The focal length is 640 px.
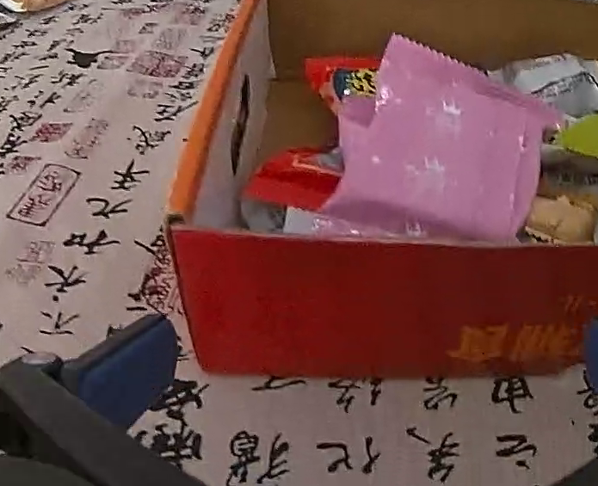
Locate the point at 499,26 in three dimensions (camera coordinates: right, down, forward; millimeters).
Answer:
(120, -130, 358)

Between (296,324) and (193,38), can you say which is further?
(193,38)

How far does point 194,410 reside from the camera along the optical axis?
0.217 metres

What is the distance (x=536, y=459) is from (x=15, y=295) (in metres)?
0.211

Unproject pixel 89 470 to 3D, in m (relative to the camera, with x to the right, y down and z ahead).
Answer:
(-0.025, 0.027, 0.070)

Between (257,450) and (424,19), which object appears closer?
(257,450)

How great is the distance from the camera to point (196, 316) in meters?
0.205

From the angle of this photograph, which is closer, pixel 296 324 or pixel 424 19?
pixel 296 324

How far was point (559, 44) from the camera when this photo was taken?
0.362m

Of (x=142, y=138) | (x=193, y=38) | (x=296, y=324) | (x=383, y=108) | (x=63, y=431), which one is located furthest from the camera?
(x=193, y=38)

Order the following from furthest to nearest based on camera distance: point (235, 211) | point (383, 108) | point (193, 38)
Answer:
point (193, 38) → point (235, 211) → point (383, 108)

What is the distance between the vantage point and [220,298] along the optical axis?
0.197m

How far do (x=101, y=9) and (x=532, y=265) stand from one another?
44.7 centimetres

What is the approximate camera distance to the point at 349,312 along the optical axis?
0.646 ft

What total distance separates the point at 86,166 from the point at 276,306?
0.575ft

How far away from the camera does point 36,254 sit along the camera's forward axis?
0.274 meters

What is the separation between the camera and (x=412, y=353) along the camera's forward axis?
0.694ft

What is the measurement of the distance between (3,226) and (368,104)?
0.181 m

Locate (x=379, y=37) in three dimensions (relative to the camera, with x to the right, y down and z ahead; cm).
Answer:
(4.7, -12.3, 36.9)

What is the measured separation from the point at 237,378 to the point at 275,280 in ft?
0.181

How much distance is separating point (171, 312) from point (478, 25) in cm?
24.7

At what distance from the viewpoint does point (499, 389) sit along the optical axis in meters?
0.220

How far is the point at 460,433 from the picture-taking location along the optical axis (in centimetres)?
20.7
